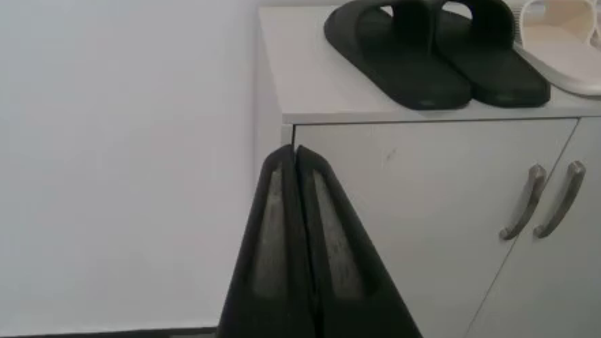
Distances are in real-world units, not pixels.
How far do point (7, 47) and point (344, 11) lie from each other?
1.313 ft

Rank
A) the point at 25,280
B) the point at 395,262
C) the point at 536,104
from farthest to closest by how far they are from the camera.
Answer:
the point at 25,280, the point at 395,262, the point at 536,104

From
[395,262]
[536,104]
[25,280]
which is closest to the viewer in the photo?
[536,104]

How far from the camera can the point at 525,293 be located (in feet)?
1.677

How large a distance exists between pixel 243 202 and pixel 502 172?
399 mm

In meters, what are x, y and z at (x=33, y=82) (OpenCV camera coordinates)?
(-0.339, -0.110, 0.531)

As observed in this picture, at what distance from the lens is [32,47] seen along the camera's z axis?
506 millimetres

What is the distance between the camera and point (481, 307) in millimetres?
515

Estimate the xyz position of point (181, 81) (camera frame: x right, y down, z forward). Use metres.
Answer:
(-0.155, -0.114, 0.566)

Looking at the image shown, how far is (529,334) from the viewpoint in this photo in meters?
0.571

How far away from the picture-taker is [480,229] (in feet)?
1.410

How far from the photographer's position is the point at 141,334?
0.840 metres

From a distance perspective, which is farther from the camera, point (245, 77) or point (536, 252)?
point (245, 77)

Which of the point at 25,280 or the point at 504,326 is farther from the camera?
the point at 25,280

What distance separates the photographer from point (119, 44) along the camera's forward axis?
1.722ft

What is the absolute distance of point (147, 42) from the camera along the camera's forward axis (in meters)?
0.531

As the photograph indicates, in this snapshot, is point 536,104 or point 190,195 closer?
point 536,104

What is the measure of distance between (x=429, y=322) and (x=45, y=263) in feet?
2.000

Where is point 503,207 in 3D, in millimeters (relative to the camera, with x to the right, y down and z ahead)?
(182, 35, 417)

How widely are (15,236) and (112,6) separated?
1.355 ft

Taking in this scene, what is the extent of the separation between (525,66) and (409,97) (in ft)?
0.397

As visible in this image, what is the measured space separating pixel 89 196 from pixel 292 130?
45.8cm

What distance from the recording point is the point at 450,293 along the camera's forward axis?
0.488 metres
